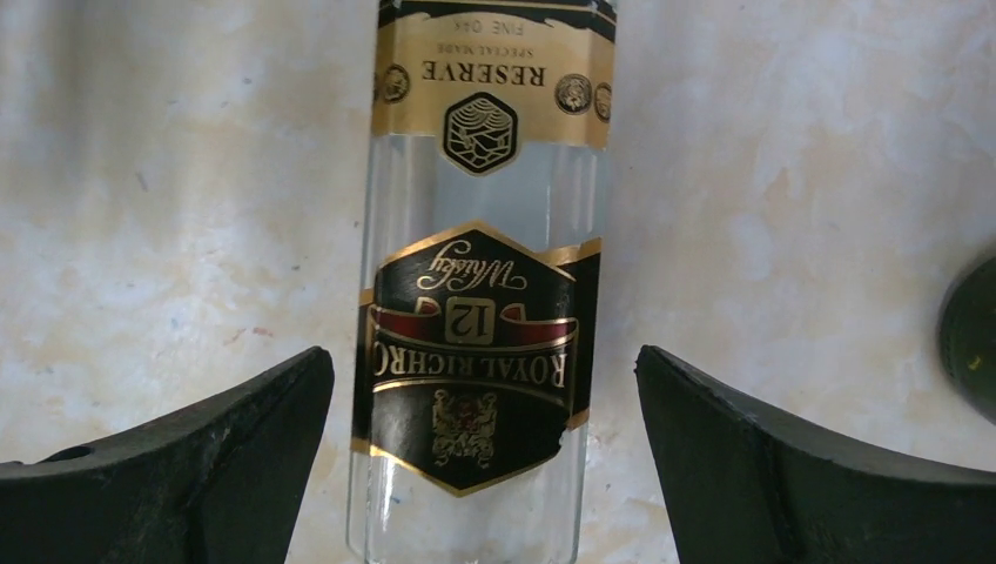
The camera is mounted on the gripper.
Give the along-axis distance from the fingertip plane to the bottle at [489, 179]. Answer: Still 2.0 centimeters.
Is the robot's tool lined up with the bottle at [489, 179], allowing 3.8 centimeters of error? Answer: No
